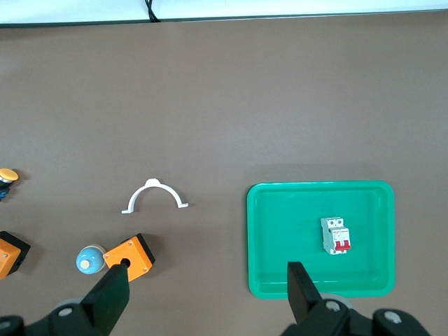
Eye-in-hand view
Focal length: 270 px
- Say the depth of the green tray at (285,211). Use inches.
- 25.0 inches.
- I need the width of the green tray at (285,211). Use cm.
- 33.2 centimetres.
